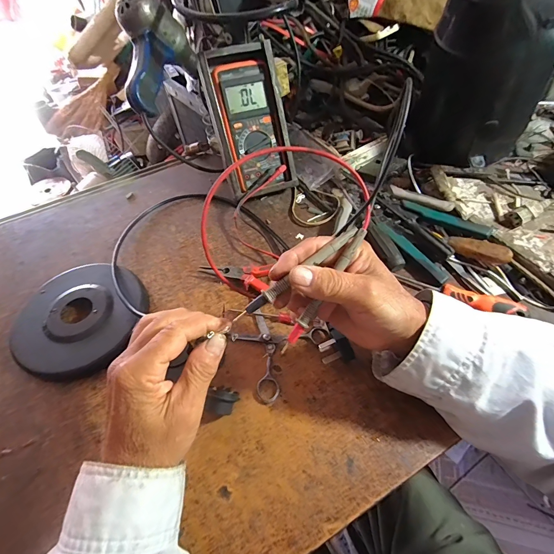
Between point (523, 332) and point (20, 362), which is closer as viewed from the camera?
point (523, 332)

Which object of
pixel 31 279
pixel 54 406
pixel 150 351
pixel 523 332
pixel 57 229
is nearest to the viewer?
pixel 150 351

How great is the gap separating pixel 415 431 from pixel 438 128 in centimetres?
46.1

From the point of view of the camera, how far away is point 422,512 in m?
0.508

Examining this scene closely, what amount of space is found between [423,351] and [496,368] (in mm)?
66

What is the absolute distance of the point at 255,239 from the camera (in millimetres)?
482

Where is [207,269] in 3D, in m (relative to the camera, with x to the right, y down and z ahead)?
(-0.098, -0.010, 0.444)

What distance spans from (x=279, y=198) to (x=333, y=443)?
376mm

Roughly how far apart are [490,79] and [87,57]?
1.582 m

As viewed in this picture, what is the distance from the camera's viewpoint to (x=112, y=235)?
19.62 inches

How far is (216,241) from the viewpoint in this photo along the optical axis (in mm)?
484

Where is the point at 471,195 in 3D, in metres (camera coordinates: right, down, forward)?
(0.298, -0.126, 0.485)

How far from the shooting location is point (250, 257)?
1.510ft

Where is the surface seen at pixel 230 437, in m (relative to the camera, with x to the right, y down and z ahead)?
(-0.047, 0.164, 0.321)

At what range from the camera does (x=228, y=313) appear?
0.407 metres

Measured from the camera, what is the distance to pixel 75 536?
0.199 metres

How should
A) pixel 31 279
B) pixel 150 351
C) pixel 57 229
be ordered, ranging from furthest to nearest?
1. pixel 57 229
2. pixel 31 279
3. pixel 150 351

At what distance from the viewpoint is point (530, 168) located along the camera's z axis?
0.503 metres

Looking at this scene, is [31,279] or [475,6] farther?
[31,279]

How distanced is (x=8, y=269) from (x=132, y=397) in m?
0.386

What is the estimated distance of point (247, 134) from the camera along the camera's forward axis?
48.7cm

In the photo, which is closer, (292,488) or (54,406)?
(292,488)

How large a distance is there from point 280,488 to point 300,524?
3.1 centimetres
